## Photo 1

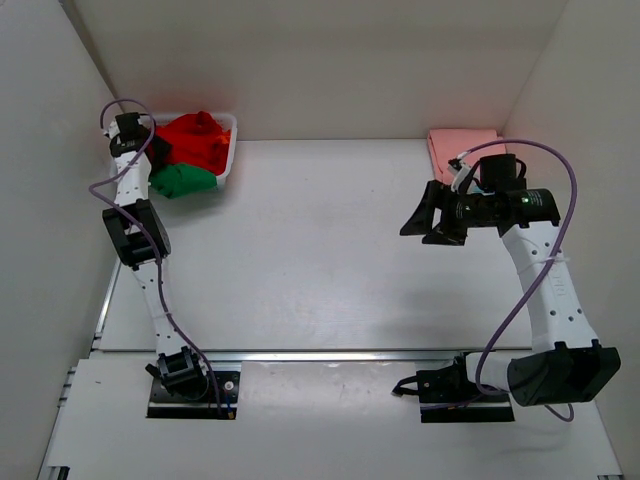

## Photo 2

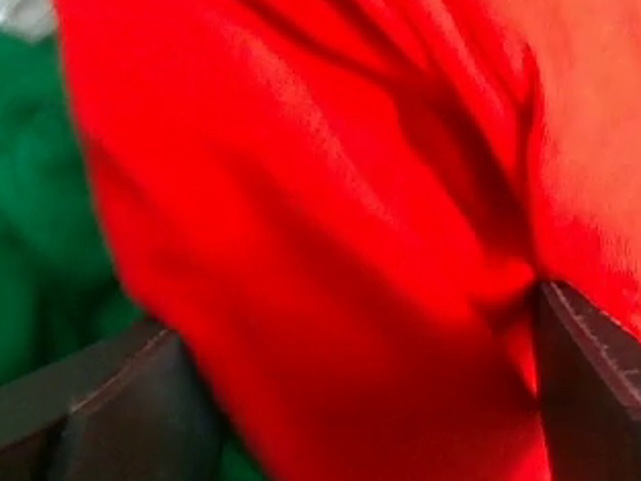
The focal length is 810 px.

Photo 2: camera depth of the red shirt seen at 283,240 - 119 millimeters
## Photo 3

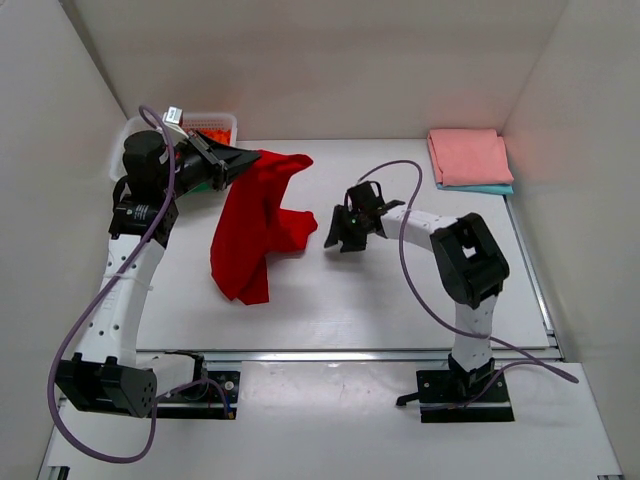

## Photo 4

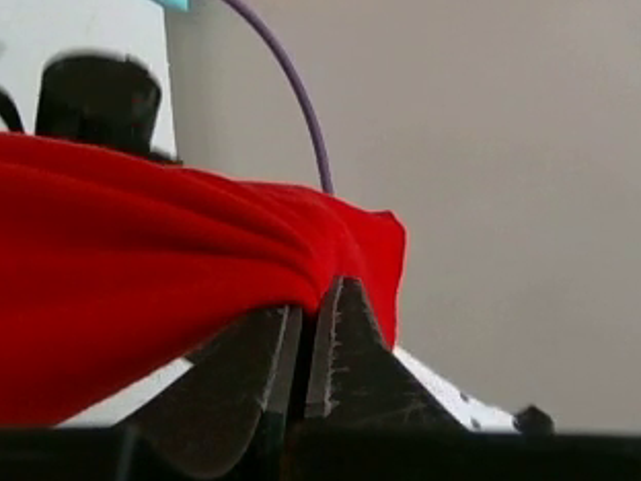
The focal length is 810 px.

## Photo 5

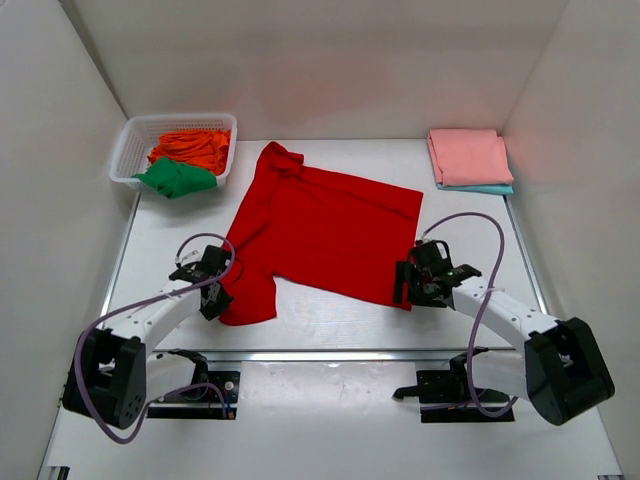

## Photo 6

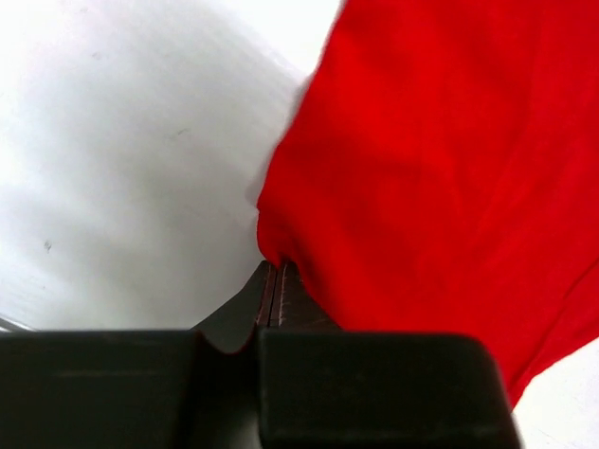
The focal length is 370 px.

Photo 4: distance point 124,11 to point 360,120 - 271 millimeters
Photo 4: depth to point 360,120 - 875 millimeters
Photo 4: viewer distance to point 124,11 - 817 millimeters
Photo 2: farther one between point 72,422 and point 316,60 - point 316,60
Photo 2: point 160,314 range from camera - 123 millimeters
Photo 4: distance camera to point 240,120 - 925 millimeters
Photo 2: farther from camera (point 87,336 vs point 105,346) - point 87,336
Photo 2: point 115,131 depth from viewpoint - 115 millimeters
